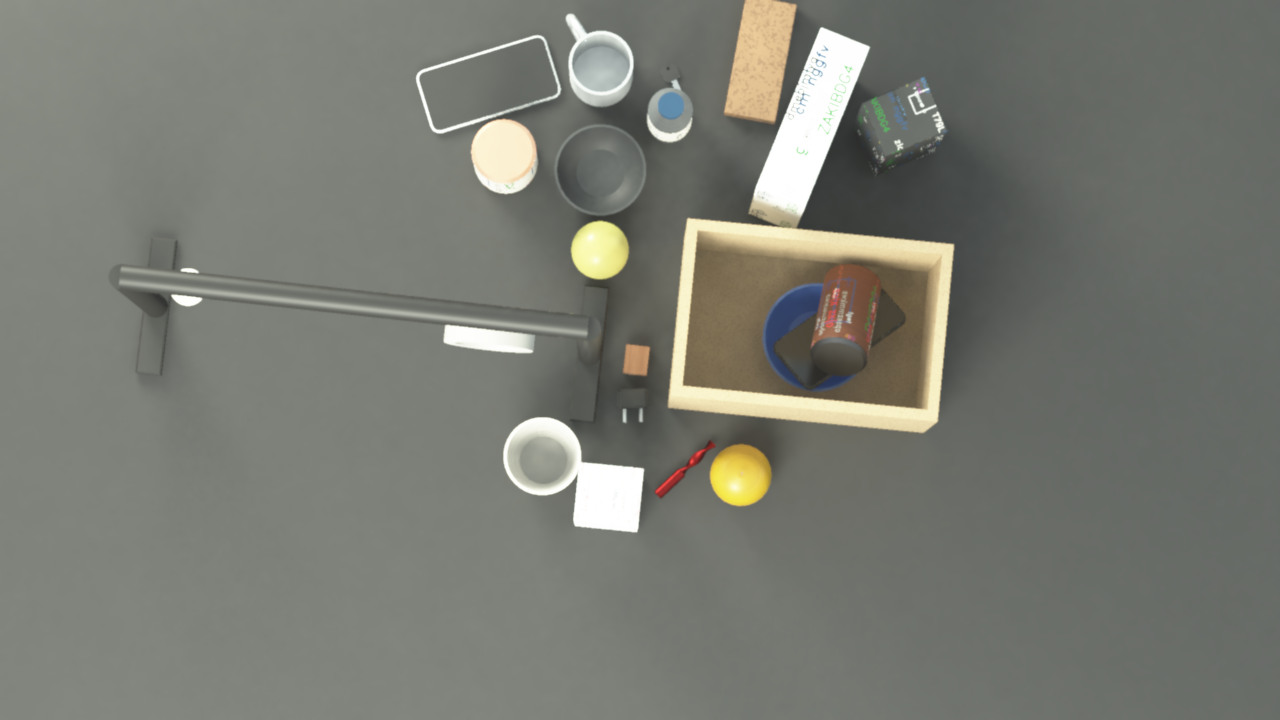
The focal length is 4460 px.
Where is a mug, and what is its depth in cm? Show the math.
Pixel: (599, 66)
Endpoints: (599, 31), (603, 106)
Size in the image = sqrt((603 - 599)^2 + (106 - 31)^2) = 75 px
True size: about 9.0 cm
Depth = focal length * true size / size in the image = 4460 * 9.0 / 75 = 535.2 cm
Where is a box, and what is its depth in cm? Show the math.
Pixel: (608, 497)
Endpoints: (577, 494), (639, 500)
Size in the image = sqrt((639 - 577)^2 + (500 - 494)^2) = 62 px
True size: about 7.0 cm
Depth = focal length * true size / size in the image = 4460 * 7.0 / 62 = 503.5 cm
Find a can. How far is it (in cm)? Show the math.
Pixel: (845, 320)
Endpoints: (835, 375), (855, 264)
Size in the image = sqrt((855 - 835)^2 + (375 - 264)^2) = 113 px
True size: about 13.3 cm
Depth = focal length * true size / size in the image = 4460 * 13.3 / 113 = 524.9 cm
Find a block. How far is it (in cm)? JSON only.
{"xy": [636, 360], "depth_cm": 519.6}
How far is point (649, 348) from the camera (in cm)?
519.7
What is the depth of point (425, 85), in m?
5.230
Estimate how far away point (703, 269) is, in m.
5.222
